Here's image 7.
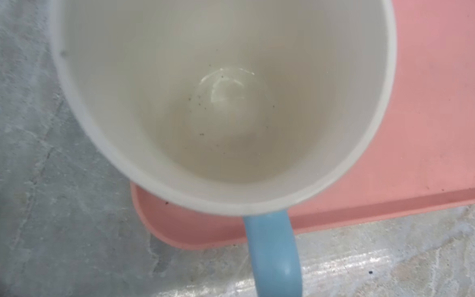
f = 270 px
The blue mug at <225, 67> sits 6.0 inches from the camera.
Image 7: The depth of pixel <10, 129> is 6.6 inches.
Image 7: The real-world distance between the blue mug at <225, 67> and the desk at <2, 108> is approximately 4.7 inches.
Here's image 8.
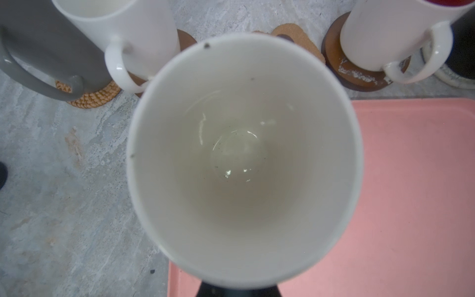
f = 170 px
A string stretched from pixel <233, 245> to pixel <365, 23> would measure 9.2 inches.
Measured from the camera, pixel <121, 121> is 8.8 inches away.
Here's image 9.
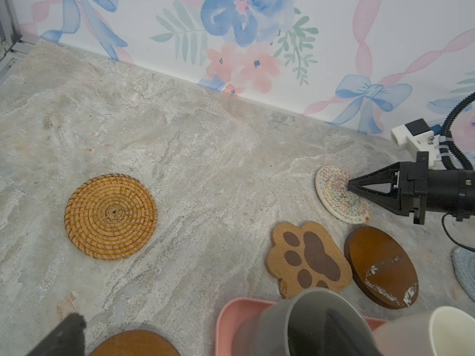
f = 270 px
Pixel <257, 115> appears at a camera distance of 19.9 inches.
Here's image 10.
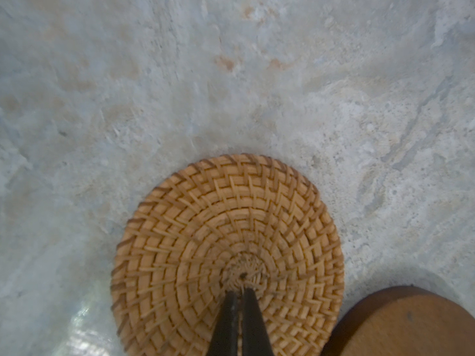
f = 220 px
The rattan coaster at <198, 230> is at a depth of 3.7 inches.
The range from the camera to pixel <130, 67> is 3.7 inches.
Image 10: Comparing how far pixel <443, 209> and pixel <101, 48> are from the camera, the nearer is pixel <101, 48>.
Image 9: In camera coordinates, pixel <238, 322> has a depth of 11.7 inches.
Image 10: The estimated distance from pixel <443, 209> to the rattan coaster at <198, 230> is 5.4 inches.
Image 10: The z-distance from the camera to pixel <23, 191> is 3.3 inches.
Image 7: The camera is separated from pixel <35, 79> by 6.7 inches.
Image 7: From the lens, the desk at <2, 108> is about 6.6 inches away.
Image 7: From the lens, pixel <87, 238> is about 6.4 inches away.
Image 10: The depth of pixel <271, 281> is 3.9 inches.
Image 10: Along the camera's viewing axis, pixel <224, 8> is 4.0 inches out.
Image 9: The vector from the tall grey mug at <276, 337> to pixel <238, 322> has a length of 3.9 inches.
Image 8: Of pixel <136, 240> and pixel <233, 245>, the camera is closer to pixel <233, 245>.
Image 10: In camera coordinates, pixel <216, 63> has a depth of 3.9 inches.
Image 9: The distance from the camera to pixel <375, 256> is 16.2 inches.
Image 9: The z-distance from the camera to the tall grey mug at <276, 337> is 8.2 inches.
